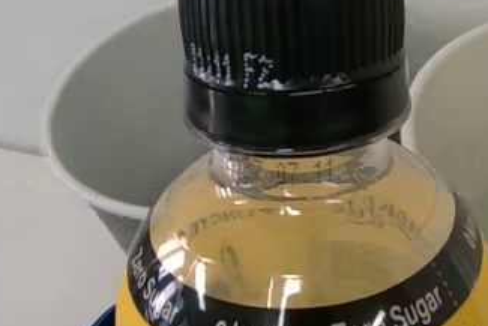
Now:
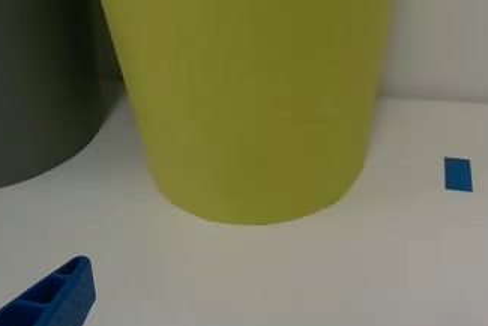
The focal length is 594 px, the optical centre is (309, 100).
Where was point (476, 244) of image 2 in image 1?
out of view
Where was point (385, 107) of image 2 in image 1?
out of view
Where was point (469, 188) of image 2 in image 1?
out of view
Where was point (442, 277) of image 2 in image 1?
out of view
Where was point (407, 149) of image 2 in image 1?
out of view
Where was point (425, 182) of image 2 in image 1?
out of view
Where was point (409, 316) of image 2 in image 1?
out of view
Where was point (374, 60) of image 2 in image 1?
out of view
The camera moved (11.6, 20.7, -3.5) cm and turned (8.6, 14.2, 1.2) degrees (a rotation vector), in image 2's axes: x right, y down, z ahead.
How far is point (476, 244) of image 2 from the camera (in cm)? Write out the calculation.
Same point in image 1: out of view, so can't triangulate
Estimated depth: about 36.6 cm
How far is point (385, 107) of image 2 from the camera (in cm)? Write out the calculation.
Same point in image 1: out of view, so can't triangulate
Estimated depth: about 50.7 cm
